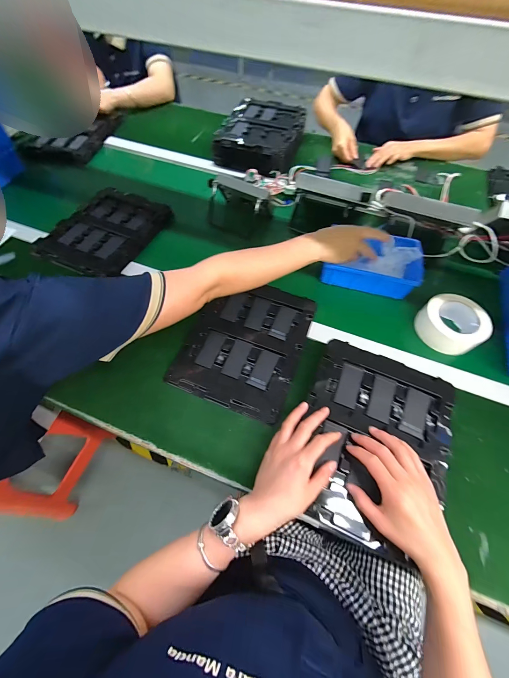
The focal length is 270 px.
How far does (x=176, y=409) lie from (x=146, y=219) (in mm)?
490

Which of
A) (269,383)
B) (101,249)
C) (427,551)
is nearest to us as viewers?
(427,551)

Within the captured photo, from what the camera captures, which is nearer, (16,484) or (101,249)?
(101,249)

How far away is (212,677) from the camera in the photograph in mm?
195

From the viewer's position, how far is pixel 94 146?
2.813 ft

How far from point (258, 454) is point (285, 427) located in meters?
0.07

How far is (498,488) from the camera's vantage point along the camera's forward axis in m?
0.42

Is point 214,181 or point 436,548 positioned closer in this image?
point 436,548

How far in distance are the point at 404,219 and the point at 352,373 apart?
43.6 centimetres

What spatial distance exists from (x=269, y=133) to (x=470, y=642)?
108.2cm

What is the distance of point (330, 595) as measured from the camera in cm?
43.5

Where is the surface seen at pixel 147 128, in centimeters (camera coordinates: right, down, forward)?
(-37.8, -74.4, 95.5)

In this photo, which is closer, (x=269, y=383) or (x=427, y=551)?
(x=427, y=551)

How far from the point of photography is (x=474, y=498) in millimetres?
414

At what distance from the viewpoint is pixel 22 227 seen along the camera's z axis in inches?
27.42

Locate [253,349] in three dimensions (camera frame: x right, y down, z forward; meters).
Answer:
(-0.001, 0.021, 0.529)

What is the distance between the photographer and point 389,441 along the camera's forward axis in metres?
0.39

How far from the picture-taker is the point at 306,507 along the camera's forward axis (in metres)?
0.36

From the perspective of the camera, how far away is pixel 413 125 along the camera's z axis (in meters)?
0.86

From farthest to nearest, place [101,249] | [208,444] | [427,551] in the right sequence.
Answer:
[101,249] → [208,444] → [427,551]

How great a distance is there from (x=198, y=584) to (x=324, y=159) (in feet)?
3.41

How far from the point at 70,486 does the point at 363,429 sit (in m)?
1.02

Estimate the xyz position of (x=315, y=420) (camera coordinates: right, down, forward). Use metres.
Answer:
(0.092, 0.124, 0.412)
